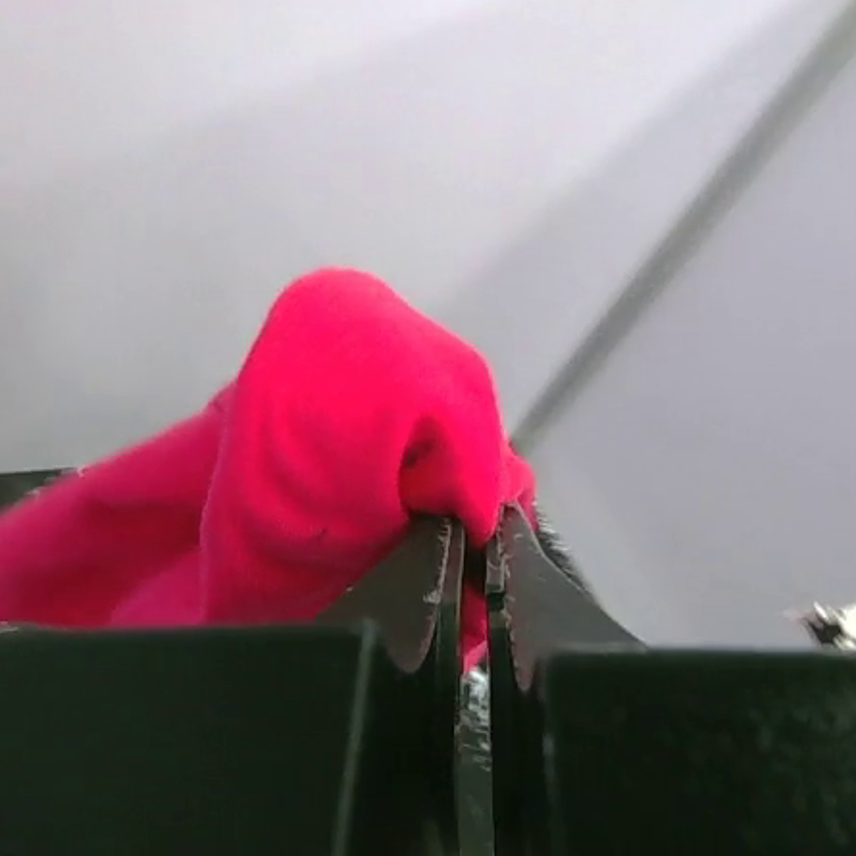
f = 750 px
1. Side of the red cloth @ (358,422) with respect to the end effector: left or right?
Should be left.
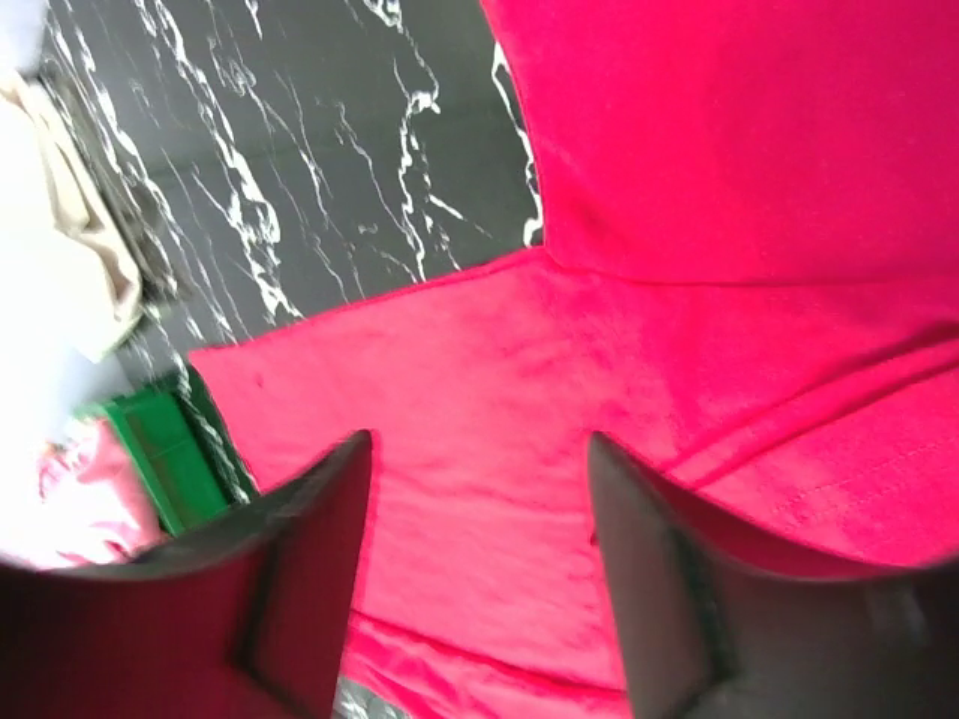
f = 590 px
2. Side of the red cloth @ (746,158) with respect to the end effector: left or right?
Should be right.
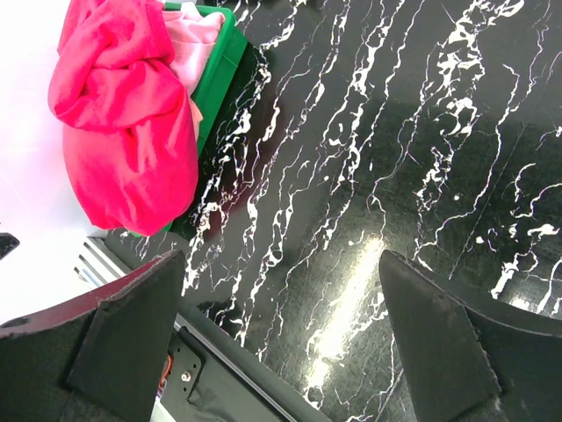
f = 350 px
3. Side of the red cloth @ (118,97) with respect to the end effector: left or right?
Should be left.
